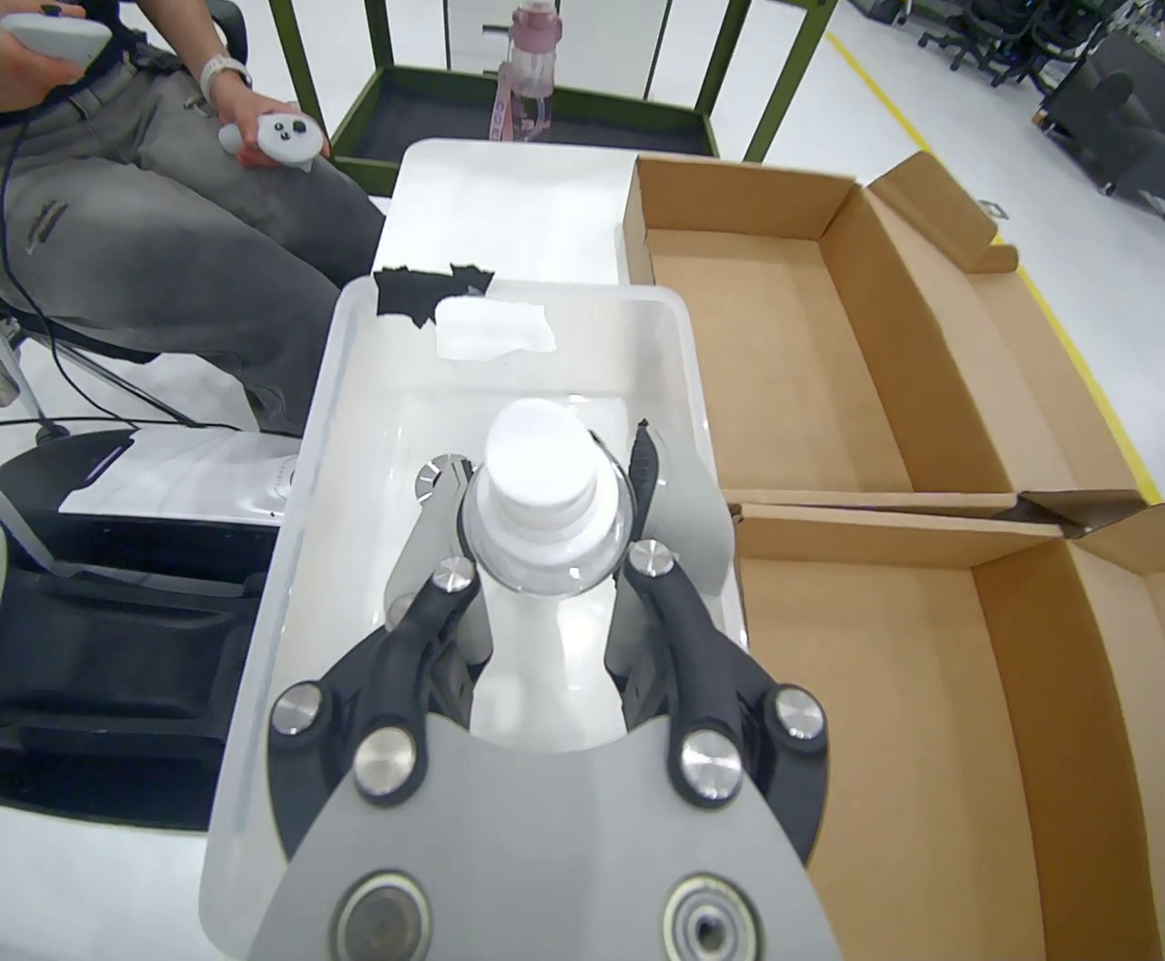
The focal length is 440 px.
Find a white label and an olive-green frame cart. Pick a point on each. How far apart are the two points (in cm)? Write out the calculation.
White label: at (498, 328), depth ≈ 27.3 cm
Olive-green frame cart: at (426, 122), depth ≈ 79.7 cm
Gap in the image plane ≈ 60.8 cm
Depth gap = 79.7 − 27.3 = 52.4 cm
Total distance = √(gap in the image plane² + depth gap²) = √(60.8² + 52.4²) = 80.3 cm
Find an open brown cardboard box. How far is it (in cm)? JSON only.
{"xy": [893, 727], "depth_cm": 24.6}
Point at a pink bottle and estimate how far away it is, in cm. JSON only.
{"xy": [521, 65], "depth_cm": 66.2}
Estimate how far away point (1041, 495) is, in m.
0.242
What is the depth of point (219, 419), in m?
0.890
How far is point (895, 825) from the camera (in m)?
0.224
